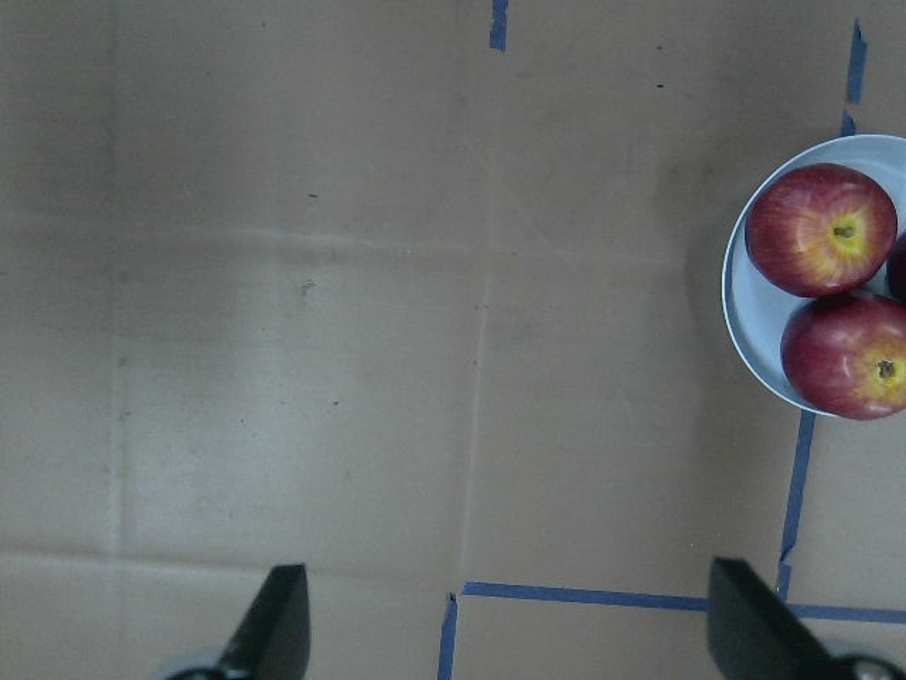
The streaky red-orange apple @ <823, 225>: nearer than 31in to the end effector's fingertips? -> Yes.
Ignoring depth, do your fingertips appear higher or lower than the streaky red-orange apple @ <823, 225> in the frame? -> Lower.
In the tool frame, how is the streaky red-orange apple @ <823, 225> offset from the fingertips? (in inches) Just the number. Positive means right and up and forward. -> (7.6, 4.0, 8.7)
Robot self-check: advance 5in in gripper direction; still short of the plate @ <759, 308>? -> Yes.
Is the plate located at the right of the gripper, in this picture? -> Yes.
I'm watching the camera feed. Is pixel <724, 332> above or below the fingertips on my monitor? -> Above.
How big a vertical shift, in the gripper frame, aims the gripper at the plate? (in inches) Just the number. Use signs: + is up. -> 2.0
